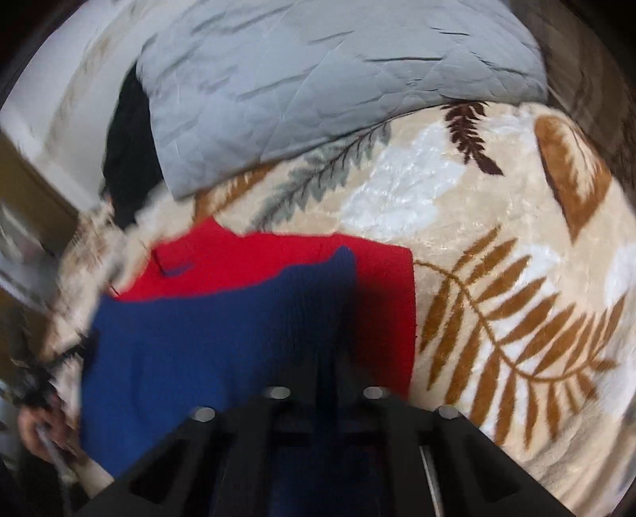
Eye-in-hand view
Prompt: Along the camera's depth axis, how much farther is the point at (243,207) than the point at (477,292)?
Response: How much farther the point at (243,207) is than the point at (477,292) from the camera: 12.4 cm.

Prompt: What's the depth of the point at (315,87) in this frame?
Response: The z-distance from the camera to the point at (315,87) is 18.6 cm.

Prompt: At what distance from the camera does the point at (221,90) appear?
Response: From the lens, the point at (221,90) is about 19.7 cm away.

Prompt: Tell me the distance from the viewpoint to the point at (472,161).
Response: Along the camera's viewing axis, the point at (472,161) is 15.8 cm out.

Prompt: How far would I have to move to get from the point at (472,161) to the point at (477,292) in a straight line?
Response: The Euclidean distance from the point at (472,161) to the point at (477,292) measures 11.3 cm.

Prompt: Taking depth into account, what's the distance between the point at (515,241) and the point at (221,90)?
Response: The straight-line distance between the point at (515,241) and the point at (221,90) is 31.7 cm.

